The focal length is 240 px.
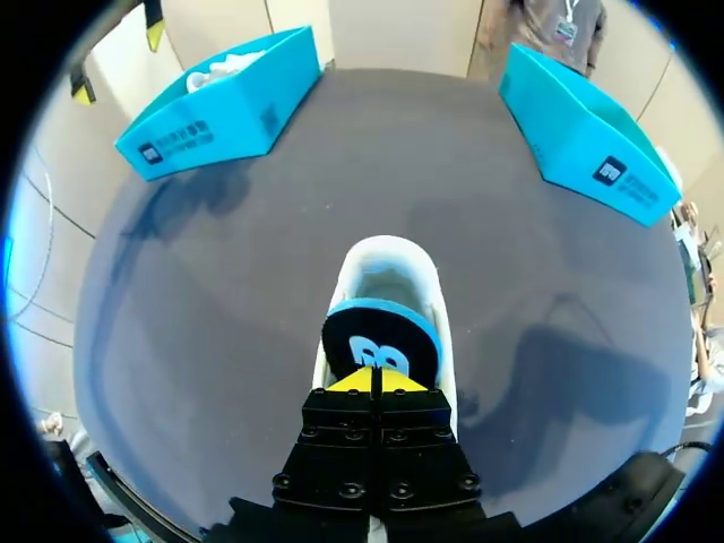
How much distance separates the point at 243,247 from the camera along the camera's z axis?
0.781 feet

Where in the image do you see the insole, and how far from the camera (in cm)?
(378, 338), 9.9 cm

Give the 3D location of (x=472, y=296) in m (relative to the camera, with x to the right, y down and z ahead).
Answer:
(0.091, 0.018, 0.215)

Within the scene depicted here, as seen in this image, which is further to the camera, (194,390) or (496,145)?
(496,145)

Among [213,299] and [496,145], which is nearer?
[213,299]

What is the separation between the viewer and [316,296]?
0.218m

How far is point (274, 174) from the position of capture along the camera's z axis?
0.895 ft

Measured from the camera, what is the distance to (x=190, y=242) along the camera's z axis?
24.4 cm

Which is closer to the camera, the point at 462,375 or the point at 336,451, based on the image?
the point at 336,451

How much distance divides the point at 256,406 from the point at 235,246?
0.578 feet

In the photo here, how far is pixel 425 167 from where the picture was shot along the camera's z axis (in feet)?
0.884

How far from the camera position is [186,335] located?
8.04 inches

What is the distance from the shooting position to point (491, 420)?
0.576 feet

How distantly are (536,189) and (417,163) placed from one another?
0.173 meters

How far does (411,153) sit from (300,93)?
26.0cm

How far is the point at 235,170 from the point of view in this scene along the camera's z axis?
28.2 centimetres

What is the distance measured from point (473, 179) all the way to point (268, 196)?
256mm

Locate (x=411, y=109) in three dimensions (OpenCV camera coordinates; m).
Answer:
(0.056, -0.279, 0.318)
